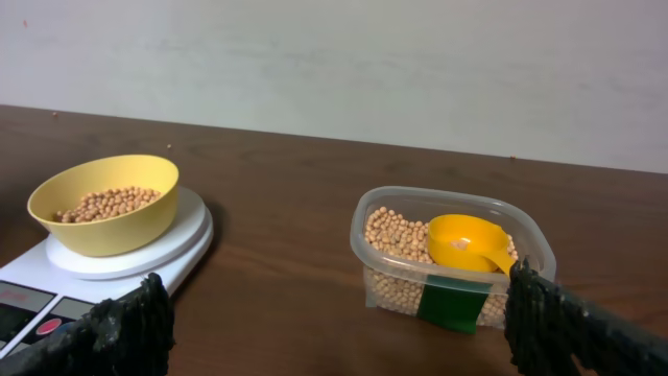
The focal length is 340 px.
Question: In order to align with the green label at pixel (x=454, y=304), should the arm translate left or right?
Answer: My answer: right.

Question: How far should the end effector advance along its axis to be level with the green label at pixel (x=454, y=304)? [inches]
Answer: Still 5 in.

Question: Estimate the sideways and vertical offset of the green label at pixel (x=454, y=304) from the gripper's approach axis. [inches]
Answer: Go 4 in right and 5 in down.

